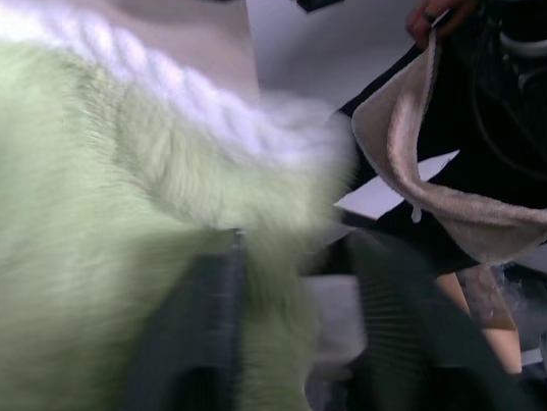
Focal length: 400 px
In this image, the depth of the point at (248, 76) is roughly 0.232 meters.
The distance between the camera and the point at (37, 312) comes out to 0.074 meters.
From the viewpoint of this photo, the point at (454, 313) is 0.080 meters away.
